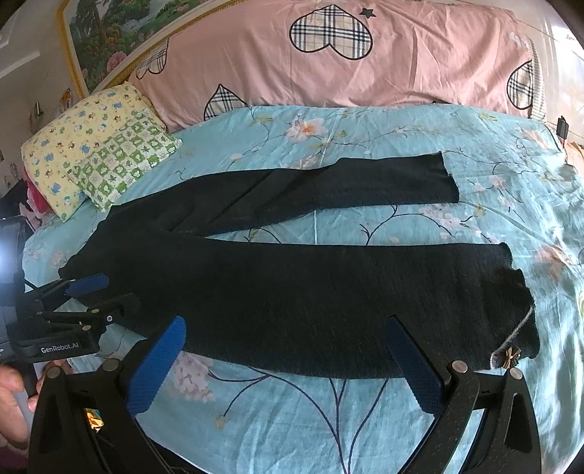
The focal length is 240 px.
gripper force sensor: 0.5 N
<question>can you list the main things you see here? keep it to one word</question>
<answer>bedroom</answer>
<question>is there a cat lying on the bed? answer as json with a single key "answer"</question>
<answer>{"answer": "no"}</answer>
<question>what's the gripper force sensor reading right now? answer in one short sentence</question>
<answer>the gripper force sensor reads 0.5 N.</answer>
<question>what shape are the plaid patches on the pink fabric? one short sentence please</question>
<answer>the plaid patches are heart-shaped.</answer>
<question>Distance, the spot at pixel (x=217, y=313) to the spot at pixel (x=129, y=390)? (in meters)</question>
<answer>0.143 metres.</answer>
